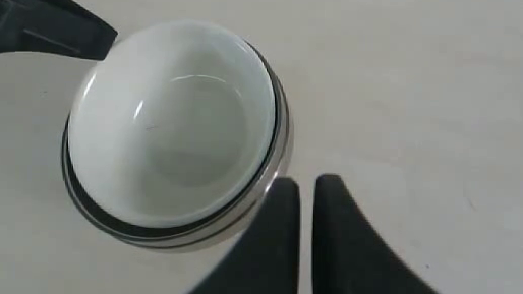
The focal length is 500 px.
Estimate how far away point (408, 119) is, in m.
0.367
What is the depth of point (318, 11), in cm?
42.8
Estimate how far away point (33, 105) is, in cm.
43.0
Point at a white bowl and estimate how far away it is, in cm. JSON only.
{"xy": [171, 124], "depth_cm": 37.1}
